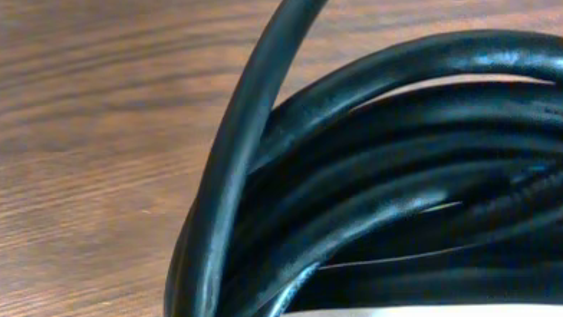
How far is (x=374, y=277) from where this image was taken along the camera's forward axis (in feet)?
0.267

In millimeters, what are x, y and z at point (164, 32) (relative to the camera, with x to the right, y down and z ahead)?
(-47, -51, 185)

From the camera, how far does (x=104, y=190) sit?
0.178 metres

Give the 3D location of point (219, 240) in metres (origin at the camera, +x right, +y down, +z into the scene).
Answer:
(-0.009, 0.012, 0.069)

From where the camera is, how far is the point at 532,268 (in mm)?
83

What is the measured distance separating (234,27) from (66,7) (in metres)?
0.067

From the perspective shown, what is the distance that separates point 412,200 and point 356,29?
147 millimetres

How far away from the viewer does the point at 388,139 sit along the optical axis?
88mm

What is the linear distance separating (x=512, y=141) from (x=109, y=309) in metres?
0.156

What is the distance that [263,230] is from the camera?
81mm

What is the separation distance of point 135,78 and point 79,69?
0.071 ft

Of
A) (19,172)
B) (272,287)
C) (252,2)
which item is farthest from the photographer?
(252,2)

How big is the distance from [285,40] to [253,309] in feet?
0.145

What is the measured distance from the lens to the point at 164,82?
18.6 centimetres

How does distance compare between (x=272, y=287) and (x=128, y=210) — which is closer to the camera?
(x=272, y=287)

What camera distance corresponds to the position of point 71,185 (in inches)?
6.82

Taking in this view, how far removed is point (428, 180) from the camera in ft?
0.283

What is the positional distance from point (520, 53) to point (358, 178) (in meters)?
0.038

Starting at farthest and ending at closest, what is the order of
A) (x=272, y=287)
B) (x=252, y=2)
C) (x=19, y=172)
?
(x=252, y=2) → (x=19, y=172) → (x=272, y=287)

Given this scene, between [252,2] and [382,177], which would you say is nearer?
[382,177]

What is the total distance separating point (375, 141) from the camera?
88 millimetres

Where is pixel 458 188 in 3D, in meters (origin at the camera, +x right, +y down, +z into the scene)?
(0.031, 0.005, 0.087)
